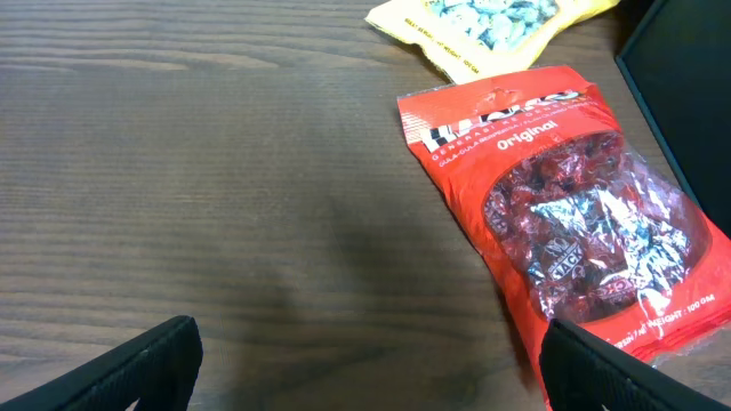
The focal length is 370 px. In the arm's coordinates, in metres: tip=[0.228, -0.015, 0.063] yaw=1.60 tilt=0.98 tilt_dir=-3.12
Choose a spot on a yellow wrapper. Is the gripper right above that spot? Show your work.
Yellow wrapper: at (483, 38)
Going straight down, the gripper lands at: (361, 370)
Error right in the picture ~ 0.075 m
Error up in the picture ~ 0.195 m
Picture right, in the arm's axes = (cos(yaw), sin(yaw)) = (cos(1.60), sin(1.60)) = (-0.029, 1.000)
Picture up, in the arm's axes = (-sin(yaw), cos(yaw)) = (-1.000, -0.029)
Move = error right * picture right + error up * picture up = 0.075 * (-0.029, 1.000) + 0.195 * (-1.000, -0.029) = (-0.197, 0.069) m
New position = tip + move = (0.228, -0.015) + (-0.197, 0.069) = (0.031, 0.054) m
Distance to move = sqrt((-0.197)**2 + 0.069**2) = 0.209 m
Lined up (within 0.02 m)? 0.209 >= 0.02, so no
